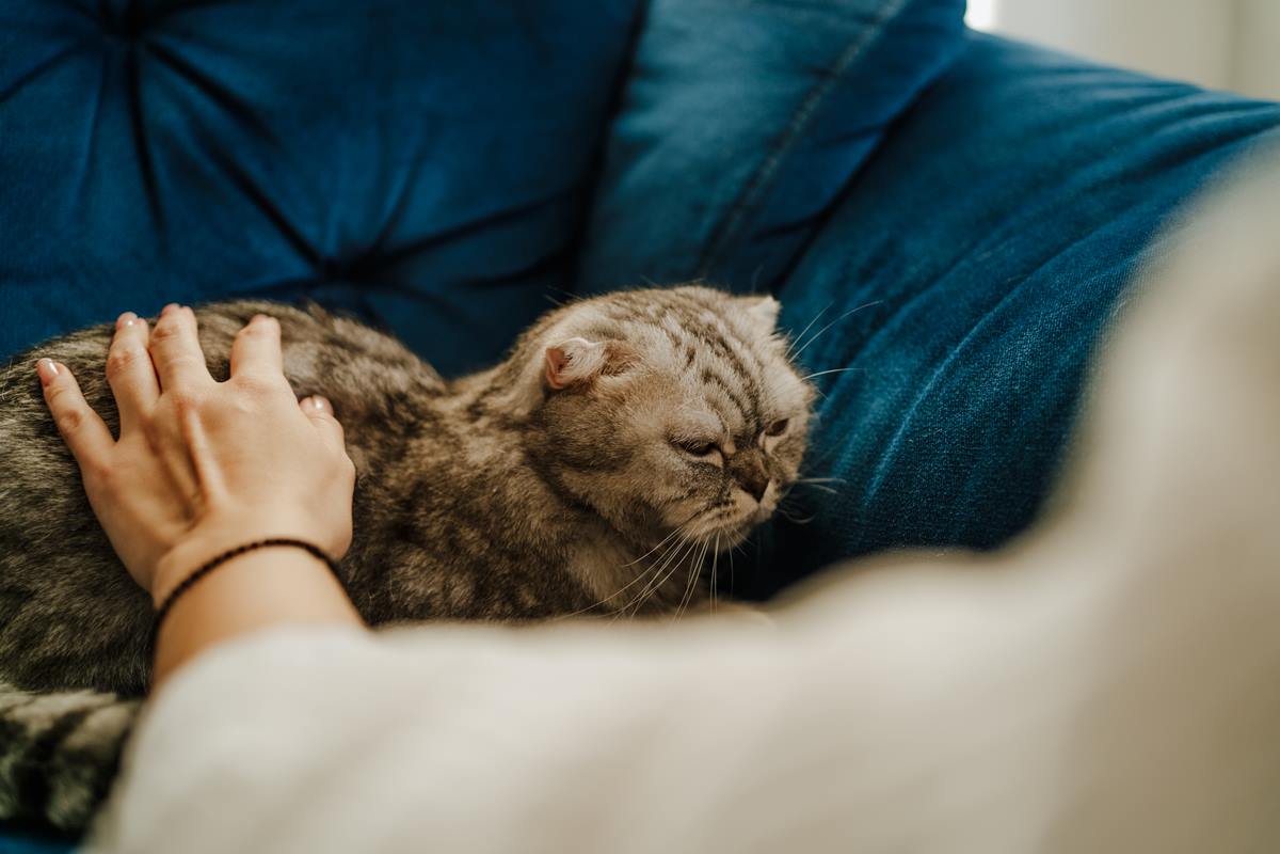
Query: How far does the black beaded bracelet at (226, 557) extend at its longest, in cm? Use a full sentence.
Result: The estimate for the length of the black beaded bracelet at (226, 557) is 6.0 centimeters.
Query: How far away does the black beaded bracelet at (226, 557) sit from the point where this was shot, in cm? Use a full sentence.
Result: Measured from the camera, the black beaded bracelet at (226, 557) is 39.6 centimeters away.
